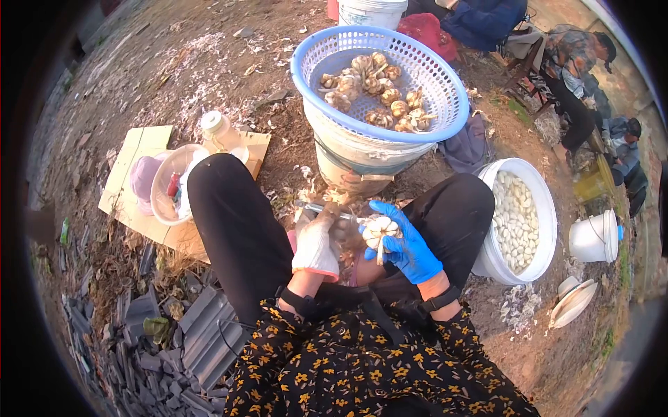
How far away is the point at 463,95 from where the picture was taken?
362 millimetres

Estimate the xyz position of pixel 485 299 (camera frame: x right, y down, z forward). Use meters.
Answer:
(0.553, 0.367, 0.698)

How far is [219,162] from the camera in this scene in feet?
0.900

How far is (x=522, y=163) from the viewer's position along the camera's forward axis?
1.461 ft

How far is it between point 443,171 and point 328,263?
649 millimetres

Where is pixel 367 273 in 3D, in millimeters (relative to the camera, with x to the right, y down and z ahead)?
(43, 174, 573)

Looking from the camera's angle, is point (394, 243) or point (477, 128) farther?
point (477, 128)

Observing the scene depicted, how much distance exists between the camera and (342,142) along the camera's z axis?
37.6 centimetres

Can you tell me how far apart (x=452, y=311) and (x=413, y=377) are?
0.543 ft

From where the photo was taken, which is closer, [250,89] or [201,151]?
[201,151]

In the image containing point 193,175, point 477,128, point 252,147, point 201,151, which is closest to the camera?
point 193,175

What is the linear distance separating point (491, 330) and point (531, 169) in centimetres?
71.5

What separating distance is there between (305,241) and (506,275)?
16.49 inches

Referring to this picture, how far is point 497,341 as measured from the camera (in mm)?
679

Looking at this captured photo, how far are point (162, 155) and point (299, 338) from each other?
0.798 m

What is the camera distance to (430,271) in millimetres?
319

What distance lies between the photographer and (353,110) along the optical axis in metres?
0.424

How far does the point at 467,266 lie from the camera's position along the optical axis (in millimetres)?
339

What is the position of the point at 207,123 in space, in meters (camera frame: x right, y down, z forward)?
(-0.393, -0.236, 0.446)

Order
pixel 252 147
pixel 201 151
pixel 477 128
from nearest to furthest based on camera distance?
pixel 201 151 < pixel 252 147 < pixel 477 128

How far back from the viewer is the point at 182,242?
508 mm

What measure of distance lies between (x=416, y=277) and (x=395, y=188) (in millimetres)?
450

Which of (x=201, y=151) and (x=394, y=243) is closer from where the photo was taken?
(x=394, y=243)
